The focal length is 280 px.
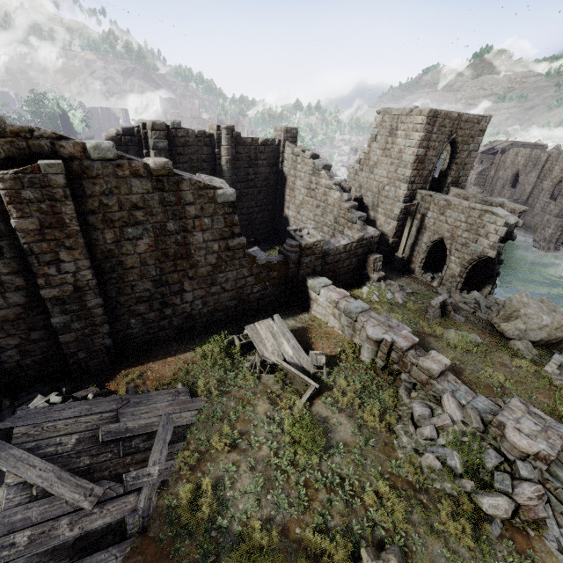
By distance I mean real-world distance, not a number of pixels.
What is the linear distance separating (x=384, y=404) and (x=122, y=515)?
24.3 feet

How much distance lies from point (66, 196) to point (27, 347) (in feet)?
16.4

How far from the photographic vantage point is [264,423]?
8258mm

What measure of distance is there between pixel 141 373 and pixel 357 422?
734cm

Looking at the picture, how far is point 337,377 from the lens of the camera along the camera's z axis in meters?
10.0

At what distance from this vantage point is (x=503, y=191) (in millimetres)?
47094

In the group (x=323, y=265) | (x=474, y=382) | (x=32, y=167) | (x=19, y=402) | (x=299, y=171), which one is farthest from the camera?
(x=299, y=171)

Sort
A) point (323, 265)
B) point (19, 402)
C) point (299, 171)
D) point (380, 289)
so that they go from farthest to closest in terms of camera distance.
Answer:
point (299, 171) > point (380, 289) > point (323, 265) > point (19, 402)

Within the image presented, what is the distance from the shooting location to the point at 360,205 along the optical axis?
23.2 m

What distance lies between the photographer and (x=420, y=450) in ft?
24.7

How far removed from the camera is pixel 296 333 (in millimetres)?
12273

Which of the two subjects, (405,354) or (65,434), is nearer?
(65,434)

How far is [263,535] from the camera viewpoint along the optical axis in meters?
5.73

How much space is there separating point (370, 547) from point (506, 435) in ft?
14.8

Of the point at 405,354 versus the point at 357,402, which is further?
the point at 405,354

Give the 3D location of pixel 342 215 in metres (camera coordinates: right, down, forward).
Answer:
(3.75, -4.02, 17.28)

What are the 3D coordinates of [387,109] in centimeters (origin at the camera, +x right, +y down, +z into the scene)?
(701, -1138, 1862)

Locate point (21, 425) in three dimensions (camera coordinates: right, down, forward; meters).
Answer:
(-5.74, 3.17, 6.21)

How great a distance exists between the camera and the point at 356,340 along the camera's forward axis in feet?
38.3

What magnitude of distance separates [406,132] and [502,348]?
13.5m

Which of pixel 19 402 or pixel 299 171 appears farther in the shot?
pixel 299 171

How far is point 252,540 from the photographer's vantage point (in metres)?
5.73

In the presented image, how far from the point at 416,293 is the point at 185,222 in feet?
43.5
